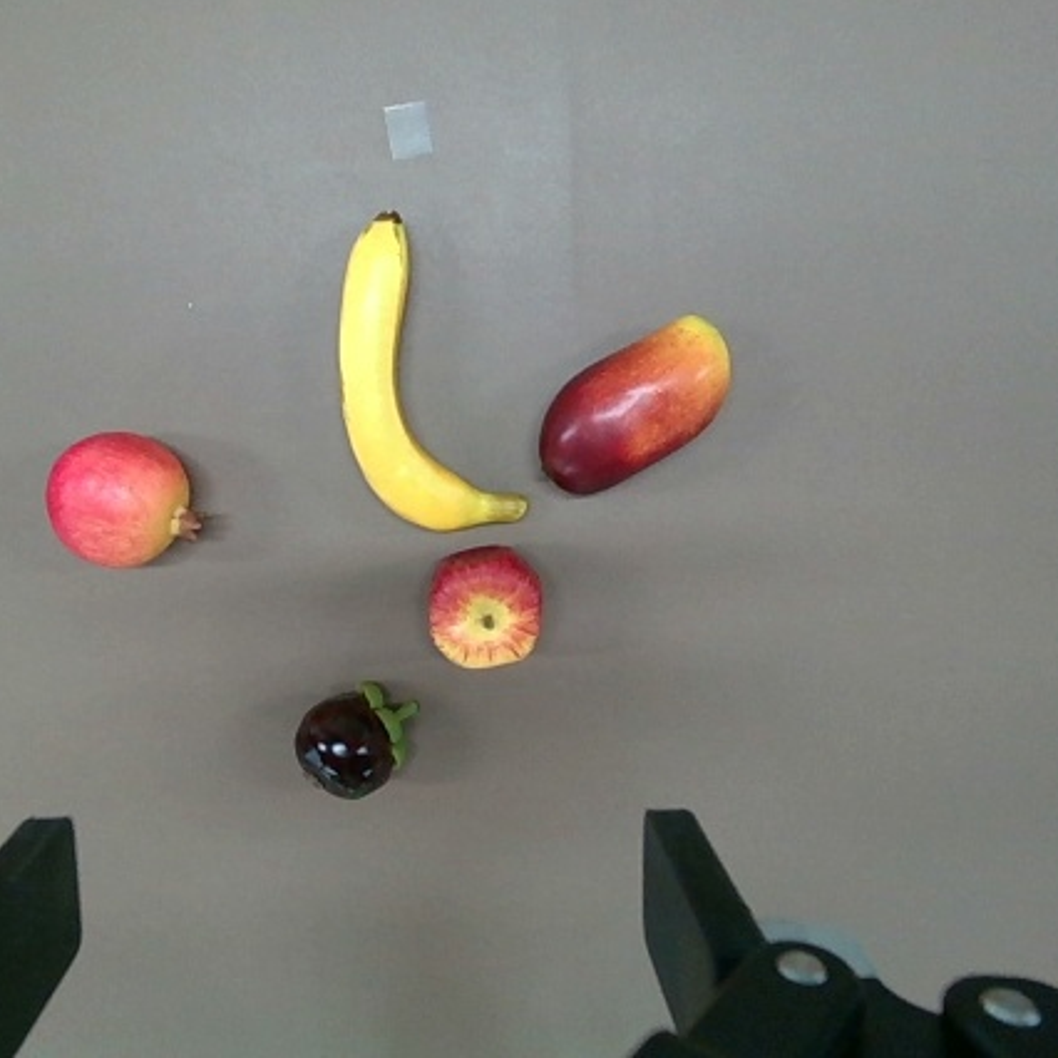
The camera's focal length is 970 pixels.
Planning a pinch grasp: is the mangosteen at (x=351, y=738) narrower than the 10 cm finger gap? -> Yep
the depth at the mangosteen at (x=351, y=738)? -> In this image, the depth of the mangosteen at (x=351, y=738) is roughly 54.7 cm.
